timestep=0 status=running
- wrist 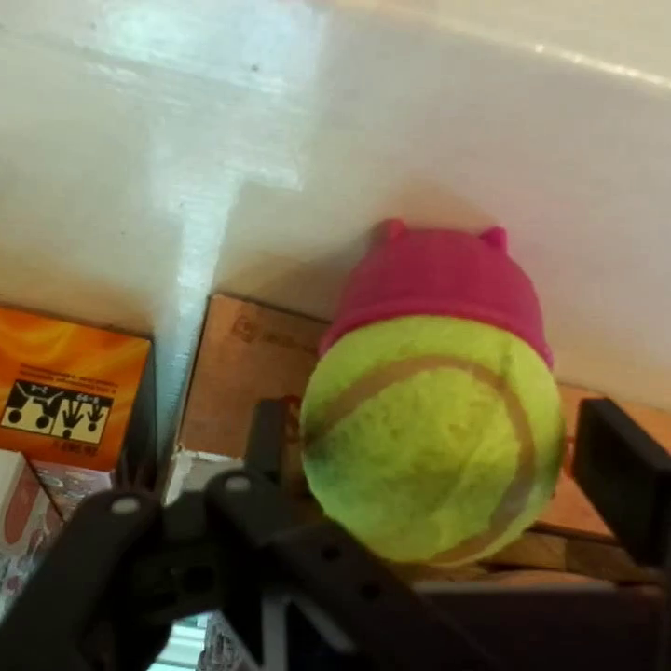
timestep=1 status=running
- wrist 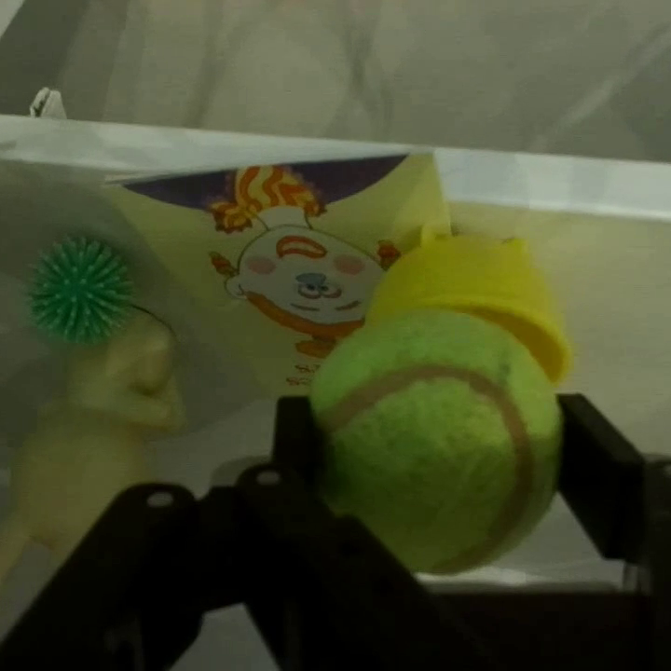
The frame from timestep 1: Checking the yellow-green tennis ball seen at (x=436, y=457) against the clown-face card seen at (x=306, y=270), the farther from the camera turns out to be the clown-face card.
